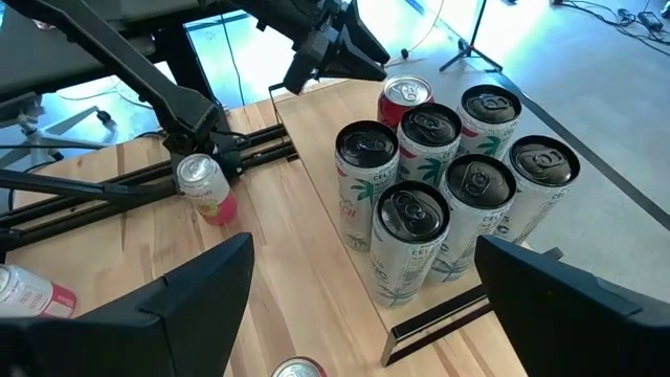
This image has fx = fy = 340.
Would the red can at (408, 90) remain out ahead of the end effector after it moves 49 centimetres forward? True or false? Answer: False.
L/R offset to the red can at (408, 90) from the tips? No need to be exact. Write numbers in words. Answer: Six centimetres to the right.
How far must the arm move sideways so the gripper is aligned with the black-topped silver can at (477, 183)? No need to be exact. Write numbers in words. Answer: Ten centimetres to the right.
Please estimate how far the tall silver printed beverage can at (366, 141) lies ahead of the gripper tips along its pointing axis. No need to be exact. Write numbers in words. Answer: Twenty centimetres.
Up or down in the image to point at the red can at (408, 90)? Answer: Up.
gripper pushed 40 centimetres where it points... still short of the black-topped silver can at (477, 183)? True or false? Answer: False.
